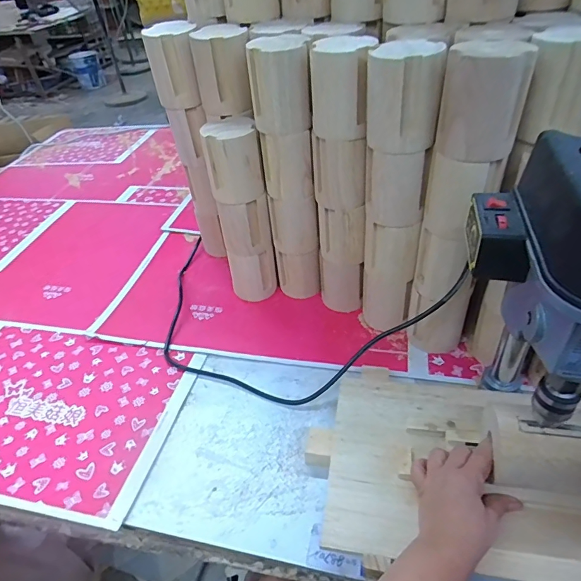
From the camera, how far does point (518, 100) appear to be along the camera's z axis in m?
0.41

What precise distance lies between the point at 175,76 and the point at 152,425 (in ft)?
1.62

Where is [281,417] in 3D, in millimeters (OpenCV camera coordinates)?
(-11, 170, 576)

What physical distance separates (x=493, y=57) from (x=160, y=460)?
56.0 cm

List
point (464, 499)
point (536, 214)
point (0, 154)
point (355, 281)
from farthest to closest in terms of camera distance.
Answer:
point (0, 154) > point (355, 281) > point (464, 499) > point (536, 214)

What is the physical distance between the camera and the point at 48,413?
600 millimetres

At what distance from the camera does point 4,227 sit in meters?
1.03

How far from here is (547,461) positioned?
391 mm

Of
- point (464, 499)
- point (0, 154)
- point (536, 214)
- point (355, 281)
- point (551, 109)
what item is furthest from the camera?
point (0, 154)

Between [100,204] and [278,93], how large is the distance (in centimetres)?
71.9

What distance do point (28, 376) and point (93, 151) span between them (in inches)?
35.47

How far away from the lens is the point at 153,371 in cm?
64.6

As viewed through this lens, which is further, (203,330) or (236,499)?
(203,330)

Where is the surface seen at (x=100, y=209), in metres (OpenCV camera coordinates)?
(-0.464, -0.198, 1.049)

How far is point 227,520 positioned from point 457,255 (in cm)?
40.2

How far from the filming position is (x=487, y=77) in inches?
15.40

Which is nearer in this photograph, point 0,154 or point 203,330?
point 203,330

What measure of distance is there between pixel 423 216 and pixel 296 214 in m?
0.19

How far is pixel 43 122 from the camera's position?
4.983 ft

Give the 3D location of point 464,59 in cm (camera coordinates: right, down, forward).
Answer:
(16.2, -21.4, 39.8)

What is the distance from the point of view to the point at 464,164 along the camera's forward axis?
44.6 cm

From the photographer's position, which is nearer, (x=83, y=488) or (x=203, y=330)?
(x=83, y=488)

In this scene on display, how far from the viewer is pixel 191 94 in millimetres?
633
